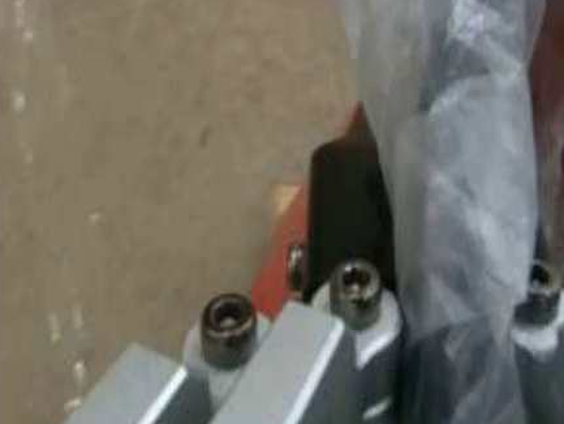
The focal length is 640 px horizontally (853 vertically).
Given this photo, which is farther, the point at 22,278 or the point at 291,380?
the point at 22,278

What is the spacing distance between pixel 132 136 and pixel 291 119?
12.2 cm

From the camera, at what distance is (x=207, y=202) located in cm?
48.5

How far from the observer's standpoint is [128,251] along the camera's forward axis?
46.7cm

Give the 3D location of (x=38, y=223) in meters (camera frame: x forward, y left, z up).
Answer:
(0.462, 0.167, -0.005)

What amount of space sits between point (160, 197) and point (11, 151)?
0.106 meters

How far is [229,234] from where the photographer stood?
481 mm

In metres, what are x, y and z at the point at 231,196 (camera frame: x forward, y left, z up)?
(0.488, 0.037, 0.010)

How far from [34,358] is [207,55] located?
0.684 ft

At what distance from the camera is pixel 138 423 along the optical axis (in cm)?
7.7

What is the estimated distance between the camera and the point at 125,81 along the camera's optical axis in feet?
1.642

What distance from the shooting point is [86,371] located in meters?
0.442

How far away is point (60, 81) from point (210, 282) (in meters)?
0.161

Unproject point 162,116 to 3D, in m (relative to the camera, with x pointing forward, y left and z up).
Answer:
(0.499, 0.091, 0.056)

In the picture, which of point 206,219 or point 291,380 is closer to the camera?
point 291,380

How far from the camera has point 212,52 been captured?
1.704 ft

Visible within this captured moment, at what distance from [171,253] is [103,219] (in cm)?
5.1

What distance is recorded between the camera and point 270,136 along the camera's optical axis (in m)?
0.507

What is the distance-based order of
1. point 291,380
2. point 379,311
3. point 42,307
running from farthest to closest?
1. point 42,307
2. point 379,311
3. point 291,380

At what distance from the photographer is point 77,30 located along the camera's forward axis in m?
0.504

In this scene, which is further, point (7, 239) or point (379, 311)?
point (7, 239)

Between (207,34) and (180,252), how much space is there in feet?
0.460

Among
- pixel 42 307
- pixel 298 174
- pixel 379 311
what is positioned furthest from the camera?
pixel 298 174
